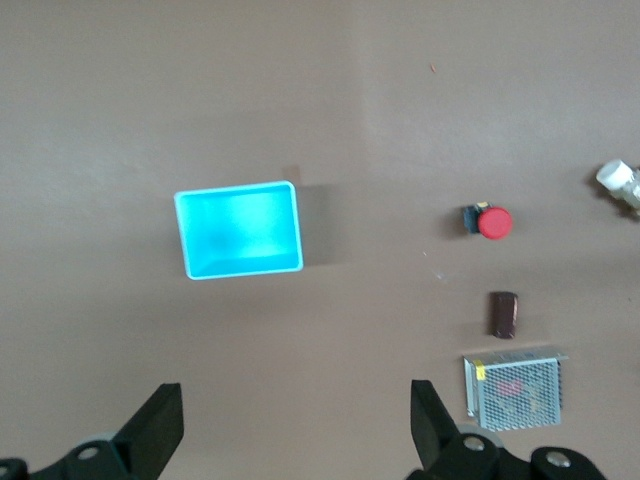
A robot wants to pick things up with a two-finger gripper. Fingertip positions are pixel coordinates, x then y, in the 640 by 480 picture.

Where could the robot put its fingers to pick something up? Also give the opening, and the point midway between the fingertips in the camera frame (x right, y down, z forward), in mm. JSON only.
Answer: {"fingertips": [[486, 313], [518, 313]], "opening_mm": 45, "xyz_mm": [253, 97, 543]}

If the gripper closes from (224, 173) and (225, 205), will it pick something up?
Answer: Yes

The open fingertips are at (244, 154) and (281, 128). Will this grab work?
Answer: No

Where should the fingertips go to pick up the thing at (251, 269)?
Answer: [[236, 251], [243, 284]]

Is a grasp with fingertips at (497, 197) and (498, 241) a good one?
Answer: Yes

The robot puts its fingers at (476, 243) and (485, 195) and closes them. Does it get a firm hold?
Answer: Yes

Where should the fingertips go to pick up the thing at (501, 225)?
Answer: [[477, 243], [493, 197]]

